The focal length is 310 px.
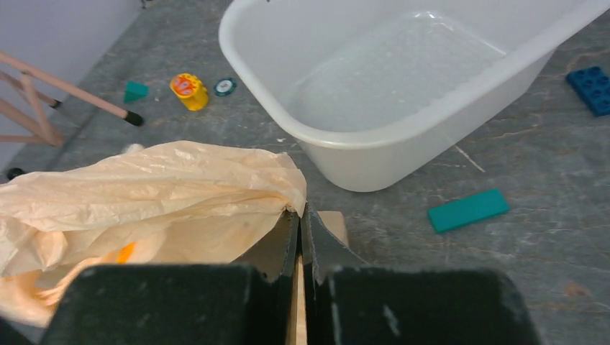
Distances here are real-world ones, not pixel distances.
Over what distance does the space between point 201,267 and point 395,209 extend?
13.23 inches

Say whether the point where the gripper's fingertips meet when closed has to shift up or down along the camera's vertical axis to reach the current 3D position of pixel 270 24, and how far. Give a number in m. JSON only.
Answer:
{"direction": "up", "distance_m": 0.205}

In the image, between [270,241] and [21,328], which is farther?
[21,328]

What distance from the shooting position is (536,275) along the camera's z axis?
0.29m

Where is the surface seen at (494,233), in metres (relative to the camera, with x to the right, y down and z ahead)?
(0.193, 0.060, 0.312)

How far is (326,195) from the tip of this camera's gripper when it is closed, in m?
0.23

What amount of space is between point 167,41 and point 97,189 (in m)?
0.62

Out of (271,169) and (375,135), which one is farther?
(375,135)

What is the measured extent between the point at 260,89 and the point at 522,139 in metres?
0.30

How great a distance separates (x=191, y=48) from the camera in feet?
1.96

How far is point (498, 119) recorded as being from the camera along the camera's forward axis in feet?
1.22

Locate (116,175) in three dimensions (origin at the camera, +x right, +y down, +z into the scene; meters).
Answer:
(-0.071, 0.000, 0.117)

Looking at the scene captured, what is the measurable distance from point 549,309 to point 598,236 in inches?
3.42

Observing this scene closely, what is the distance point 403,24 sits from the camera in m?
0.48

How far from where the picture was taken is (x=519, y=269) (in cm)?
29.2

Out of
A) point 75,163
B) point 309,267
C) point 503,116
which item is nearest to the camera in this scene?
point 309,267

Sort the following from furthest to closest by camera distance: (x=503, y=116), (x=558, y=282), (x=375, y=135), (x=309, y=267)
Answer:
(x=503, y=116) > (x=558, y=282) > (x=375, y=135) > (x=309, y=267)

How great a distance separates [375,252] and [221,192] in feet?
0.80

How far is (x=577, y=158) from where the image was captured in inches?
12.89

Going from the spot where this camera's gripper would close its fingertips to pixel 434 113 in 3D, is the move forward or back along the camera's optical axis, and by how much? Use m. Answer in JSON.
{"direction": "forward", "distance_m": 0.073}

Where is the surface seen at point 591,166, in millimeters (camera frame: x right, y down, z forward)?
(300, -8, 320)

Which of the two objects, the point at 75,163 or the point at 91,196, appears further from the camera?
the point at 75,163

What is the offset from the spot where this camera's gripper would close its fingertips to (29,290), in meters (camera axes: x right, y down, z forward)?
(-0.160, 0.052, 0.032)

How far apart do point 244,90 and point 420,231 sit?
342mm

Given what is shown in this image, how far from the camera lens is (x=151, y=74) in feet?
1.92

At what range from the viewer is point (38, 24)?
615mm

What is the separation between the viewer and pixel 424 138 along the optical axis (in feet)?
0.92
